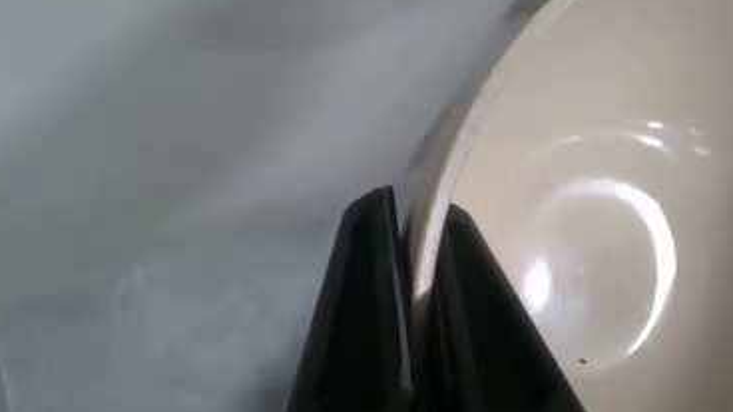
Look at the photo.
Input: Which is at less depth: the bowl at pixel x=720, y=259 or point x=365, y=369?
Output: Point x=365, y=369.
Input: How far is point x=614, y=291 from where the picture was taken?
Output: 0.169 metres.
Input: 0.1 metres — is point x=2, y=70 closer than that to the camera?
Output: Nope.
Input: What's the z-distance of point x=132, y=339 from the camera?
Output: 0.663 metres.
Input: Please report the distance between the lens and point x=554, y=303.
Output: 0.164 metres.
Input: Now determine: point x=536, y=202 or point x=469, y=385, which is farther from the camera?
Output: Point x=536, y=202.
